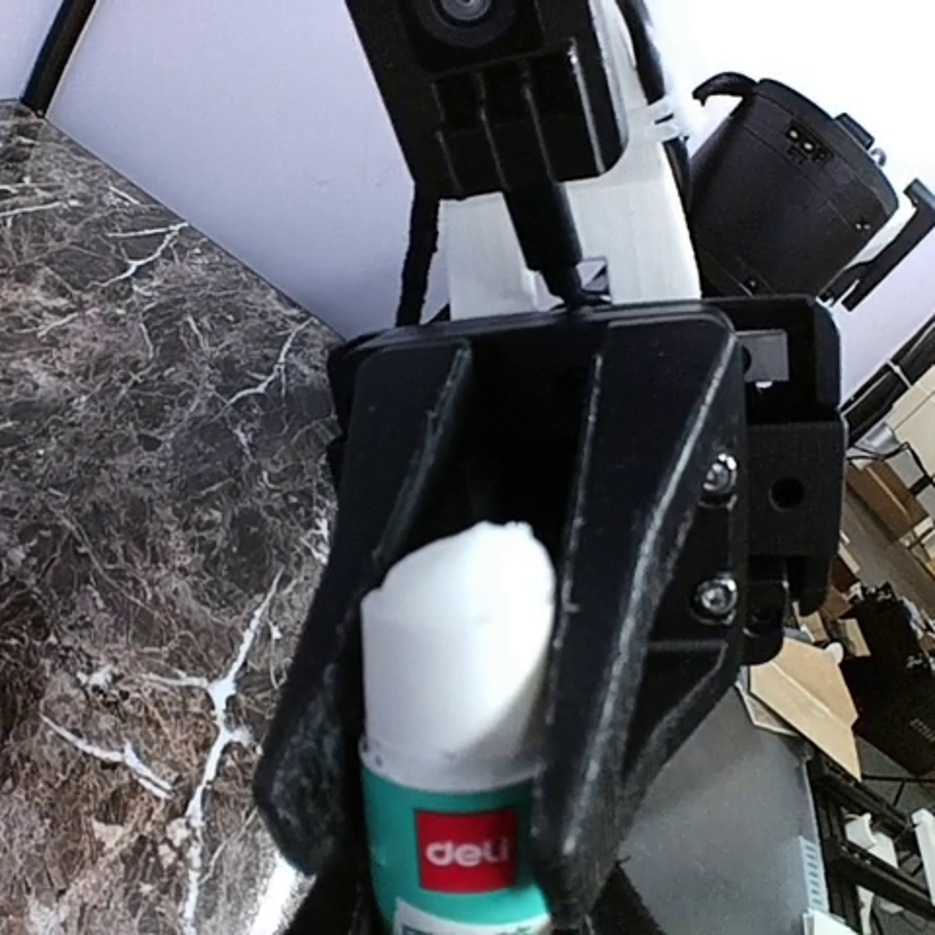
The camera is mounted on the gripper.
Q1. Compute the lateral displacement of the small white cap @ (x=460, y=614) from the center of the fingertips.
A1. left by 0.2 cm

Q2. Range to the small white cap @ (x=460, y=614)?
[a] 5.8 cm [b] 10.2 cm [c] 3.3 cm
A2. [a]

